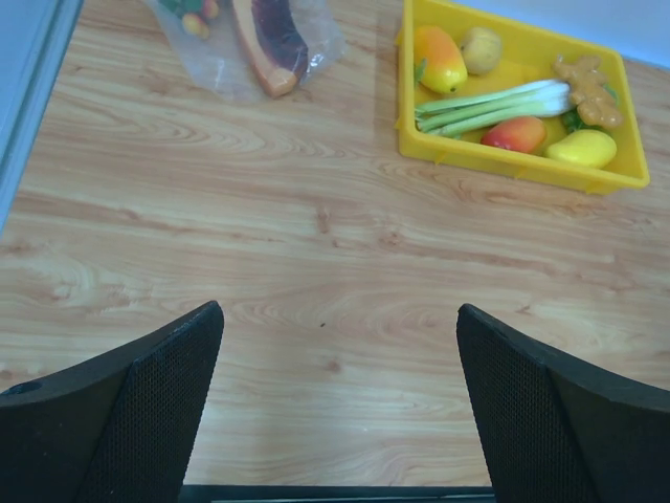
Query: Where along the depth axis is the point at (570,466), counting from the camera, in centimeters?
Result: roughly 8 cm
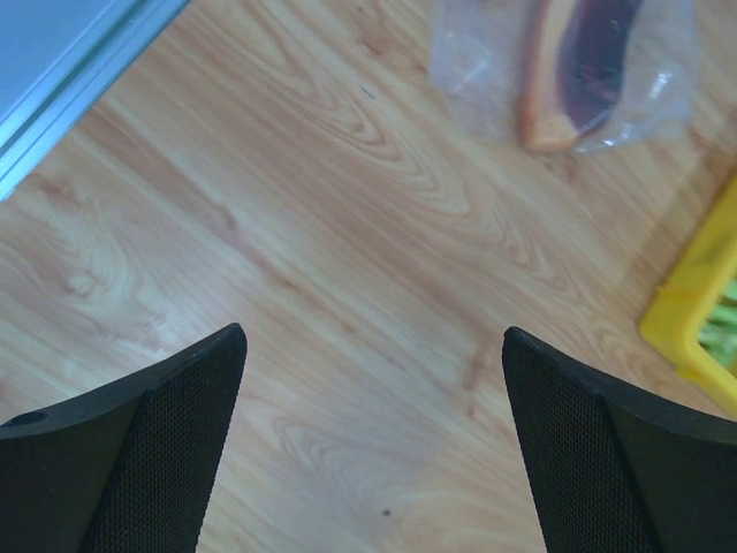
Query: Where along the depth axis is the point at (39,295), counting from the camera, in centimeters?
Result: roughly 28 cm
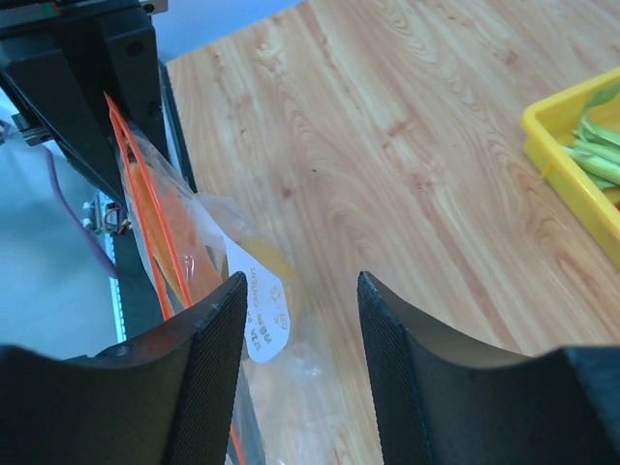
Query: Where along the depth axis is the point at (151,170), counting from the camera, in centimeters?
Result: roughly 19 cm
